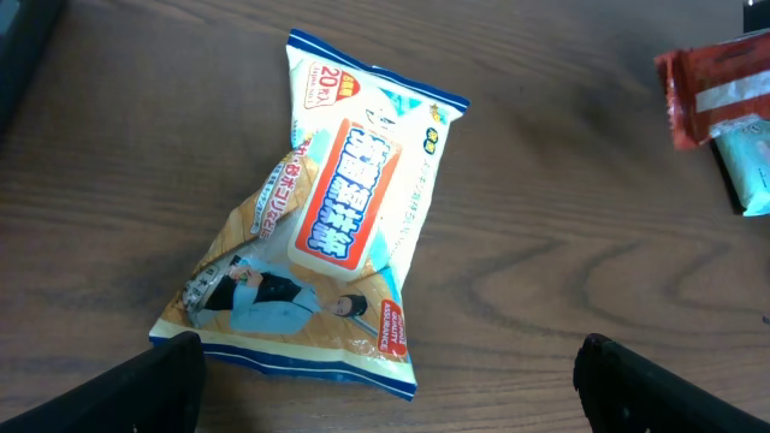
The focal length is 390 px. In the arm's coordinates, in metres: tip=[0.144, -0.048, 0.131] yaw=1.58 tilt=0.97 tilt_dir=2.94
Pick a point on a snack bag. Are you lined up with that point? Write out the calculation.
Snack bag: at (286, 301)
Where the gripper would land if lowered straight down: (311, 390)
Error right in the image ≈ -0.021 m
Error up in the image ≈ 0.040 m
Image right, in the arm's axes = (cos(yaw), sin(yaw)) = (cos(1.58), sin(1.58)) = (-0.009, 1.000)
Image up, in the arm's axes = (-sin(yaw), cos(yaw)) = (-1.000, -0.009)
Move = error right × image right + error up × image up = -0.021 × (-0.009, 1.000) + 0.040 × (-1.000, -0.009) = (-0.040, -0.021) m
Goal = tip + move = (0.144, -0.048) + (-0.040, -0.021) = (0.104, -0.069) m
Length of the move = √((-0.040)² + (-0.021)²) = 0.045 m
Lined up (within 0.02 m)? 0.045 ≥ 0.02, so no
